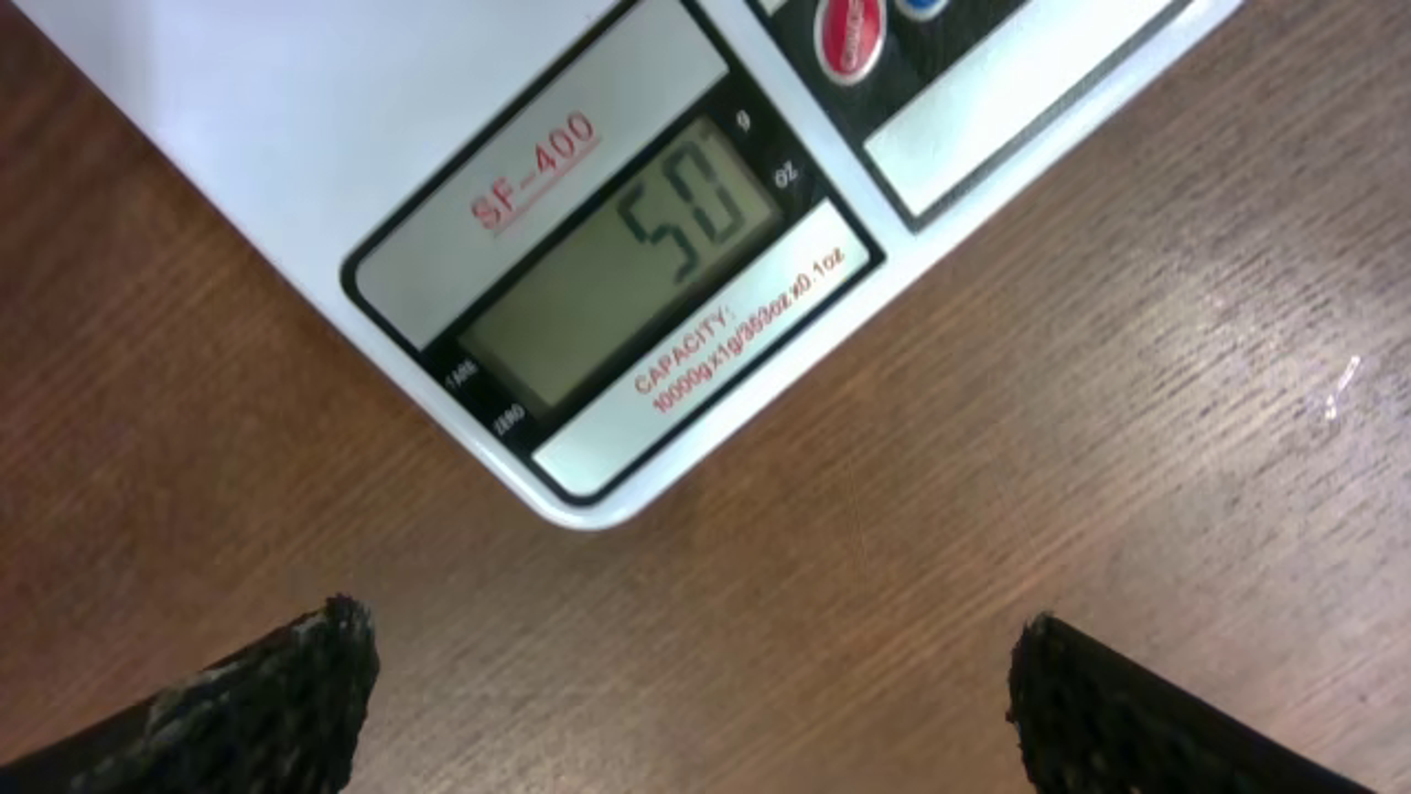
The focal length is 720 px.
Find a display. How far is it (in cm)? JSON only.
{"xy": [673, 228], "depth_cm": 11.2}
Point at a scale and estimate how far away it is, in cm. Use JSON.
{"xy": [596, 199], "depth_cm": 10.9}
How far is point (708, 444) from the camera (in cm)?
12.3
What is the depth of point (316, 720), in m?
0.08
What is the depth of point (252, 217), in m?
0.10
